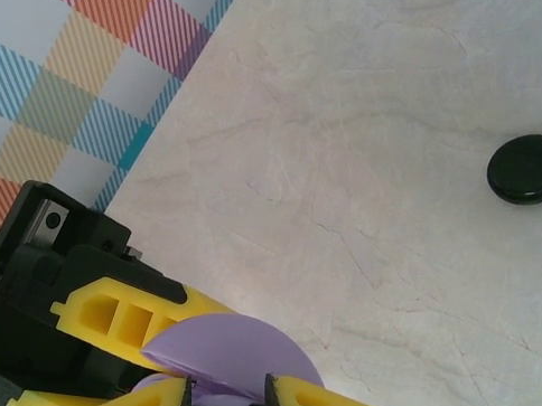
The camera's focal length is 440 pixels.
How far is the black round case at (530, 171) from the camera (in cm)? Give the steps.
Real size ≈ 4.9 cm
Edge pixels: (530, 134), (530, 204)
Size in pixels = 204 − 134 = 70 px
Depth = focal length × real size / size in pixels = 440 × 4.9 / 70 = 30.8 cm
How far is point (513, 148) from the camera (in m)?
0.306
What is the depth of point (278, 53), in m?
0.520
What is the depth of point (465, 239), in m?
0.329
